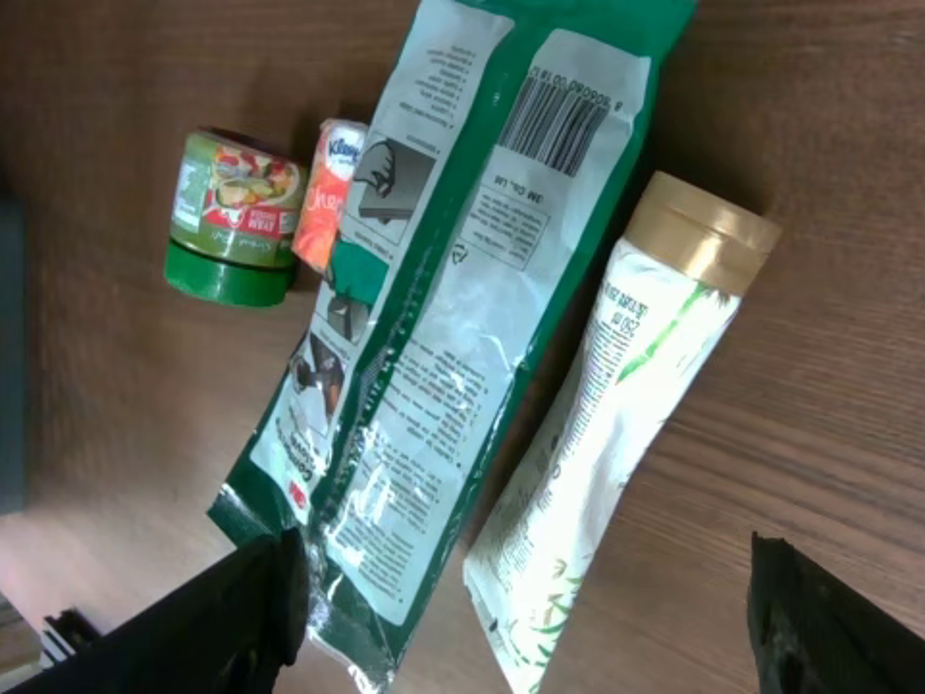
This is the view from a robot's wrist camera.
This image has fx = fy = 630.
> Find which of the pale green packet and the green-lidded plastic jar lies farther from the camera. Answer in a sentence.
The green-lidded plastic jar is more distant.
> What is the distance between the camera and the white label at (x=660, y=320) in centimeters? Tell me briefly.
About 20.3 cm.
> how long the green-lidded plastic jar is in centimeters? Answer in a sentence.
I'd say 8.6 cm.
